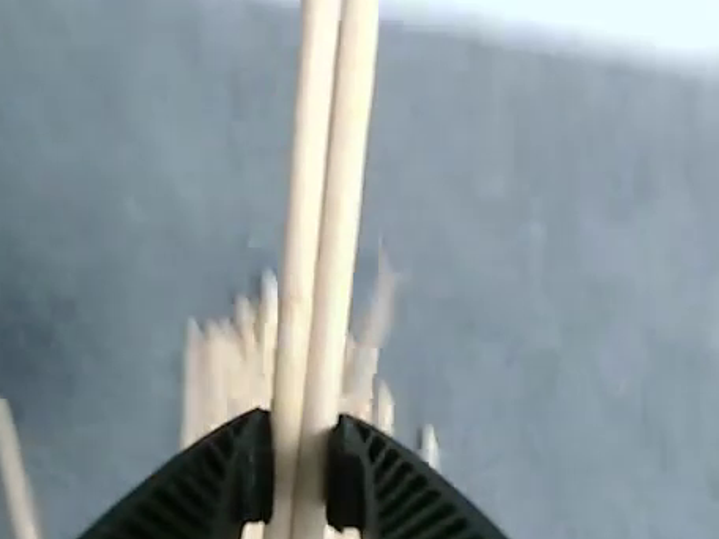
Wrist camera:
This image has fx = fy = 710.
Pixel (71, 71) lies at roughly thirty-four centimetres from the camera.
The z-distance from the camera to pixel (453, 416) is thirty centimetres.
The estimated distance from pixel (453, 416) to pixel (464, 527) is twenty centimetres.
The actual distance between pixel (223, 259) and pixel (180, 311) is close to three centimetres.
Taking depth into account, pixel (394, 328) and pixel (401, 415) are four centimetres apart.
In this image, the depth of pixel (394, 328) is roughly thirty-one centimetres.
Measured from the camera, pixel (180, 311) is thirty centimetres away.
